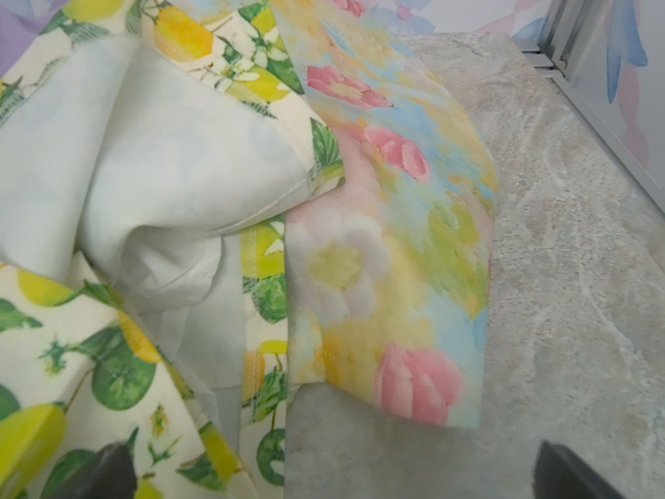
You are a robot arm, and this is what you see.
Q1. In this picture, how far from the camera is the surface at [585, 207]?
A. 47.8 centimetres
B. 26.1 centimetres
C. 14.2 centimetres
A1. B

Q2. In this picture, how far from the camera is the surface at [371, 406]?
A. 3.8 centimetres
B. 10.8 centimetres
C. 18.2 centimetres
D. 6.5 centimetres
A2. C

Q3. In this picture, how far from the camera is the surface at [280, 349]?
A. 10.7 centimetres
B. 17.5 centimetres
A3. B

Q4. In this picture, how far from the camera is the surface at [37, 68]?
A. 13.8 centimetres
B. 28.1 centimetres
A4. A

